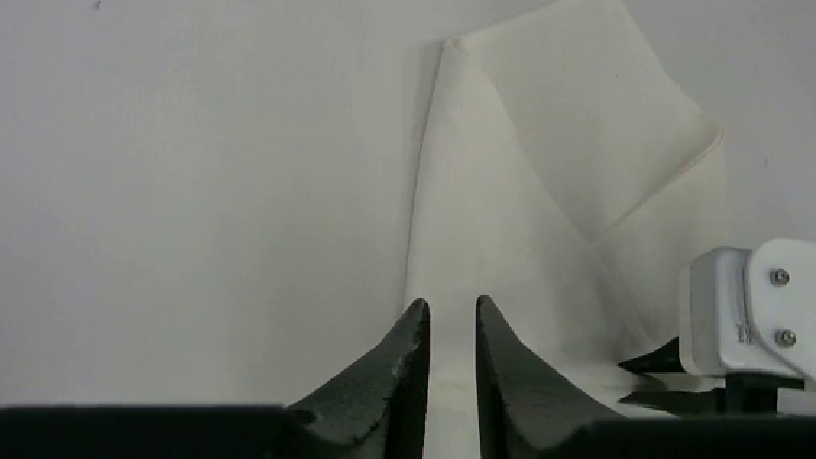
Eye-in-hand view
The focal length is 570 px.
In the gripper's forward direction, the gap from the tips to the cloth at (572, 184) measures 18.8 centimetres.
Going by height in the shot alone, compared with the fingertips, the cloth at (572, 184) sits higher.
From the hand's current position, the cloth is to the right.
